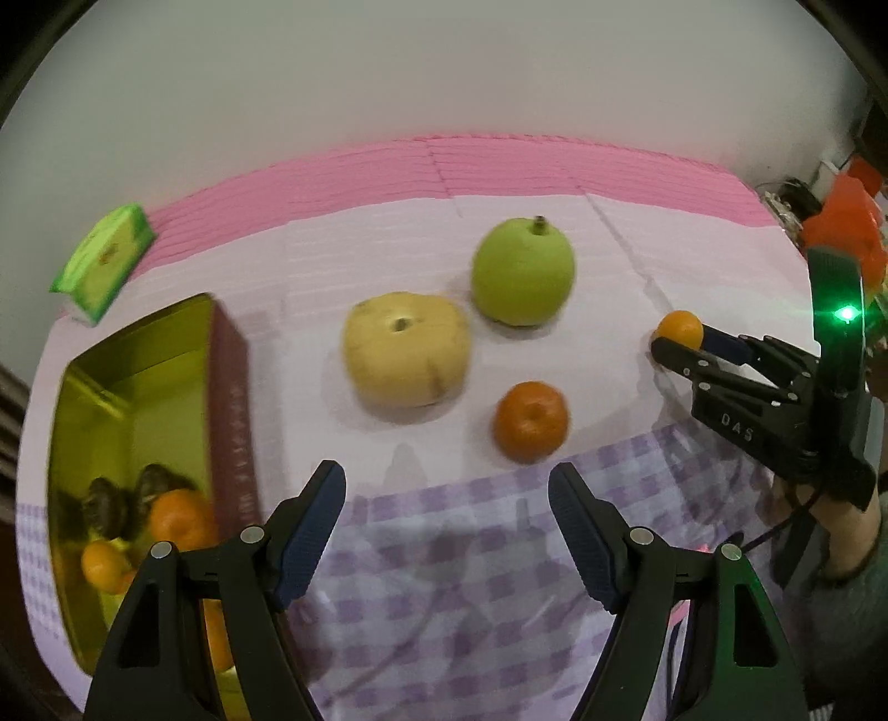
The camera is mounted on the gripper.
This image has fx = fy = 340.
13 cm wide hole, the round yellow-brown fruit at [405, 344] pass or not yes
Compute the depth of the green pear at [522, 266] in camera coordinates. 17.6 cm
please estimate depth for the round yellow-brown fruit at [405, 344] 15.2 cm
